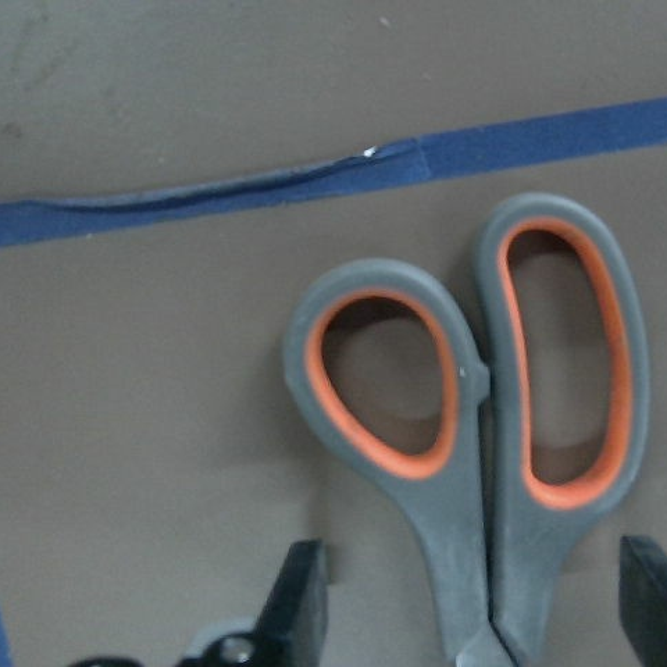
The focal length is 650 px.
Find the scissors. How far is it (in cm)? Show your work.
Position in the image: (492, 612)
Endpoints: (386, 493), (645, 338)
Apparent size = √((645 - 386)² + (493 - 338)²) = 302 px
True size ≈ 6.8 cm
Depth = focal length · true size / apparent size = 650 · 6.8 / 302 = 14.6 cm
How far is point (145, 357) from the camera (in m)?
0.144
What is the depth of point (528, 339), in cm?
14.7
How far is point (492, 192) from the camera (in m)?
0.144
